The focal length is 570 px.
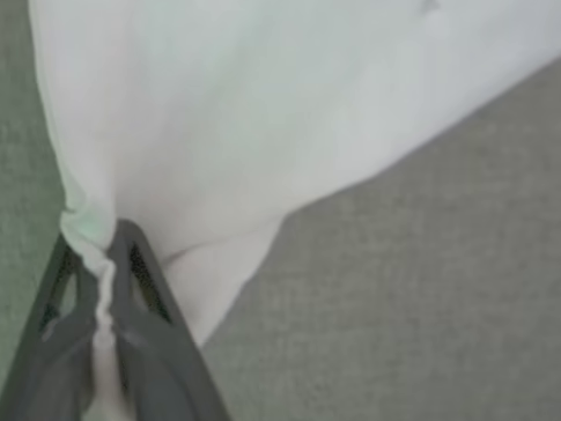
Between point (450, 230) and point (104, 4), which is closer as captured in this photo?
point (104, 4)

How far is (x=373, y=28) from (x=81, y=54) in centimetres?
5.4

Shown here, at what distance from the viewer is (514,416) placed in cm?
16.1

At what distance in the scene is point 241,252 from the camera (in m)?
0.120

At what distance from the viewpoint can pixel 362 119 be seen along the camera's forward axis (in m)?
0.118

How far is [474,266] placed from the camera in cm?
14.2

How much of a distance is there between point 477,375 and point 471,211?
0.042m

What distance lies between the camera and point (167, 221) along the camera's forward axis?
0.356 feet

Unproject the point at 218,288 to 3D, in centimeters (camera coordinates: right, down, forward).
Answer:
(-1.3, 1.6, 12.1)

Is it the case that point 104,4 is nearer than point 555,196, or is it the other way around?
point 104,4

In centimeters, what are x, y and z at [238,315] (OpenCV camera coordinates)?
(-0.9, 2.3, 13.0)

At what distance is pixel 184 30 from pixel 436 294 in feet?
0.268

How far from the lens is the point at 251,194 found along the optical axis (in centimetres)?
11.4

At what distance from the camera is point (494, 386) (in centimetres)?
15.6

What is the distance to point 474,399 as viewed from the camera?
156 millimetres

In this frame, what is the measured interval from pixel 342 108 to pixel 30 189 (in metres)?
0.063

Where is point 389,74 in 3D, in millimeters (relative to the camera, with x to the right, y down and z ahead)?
(20, -26, 117)

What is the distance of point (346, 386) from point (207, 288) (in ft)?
0.148

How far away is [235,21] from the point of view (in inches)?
4.05

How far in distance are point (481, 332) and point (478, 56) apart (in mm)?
64
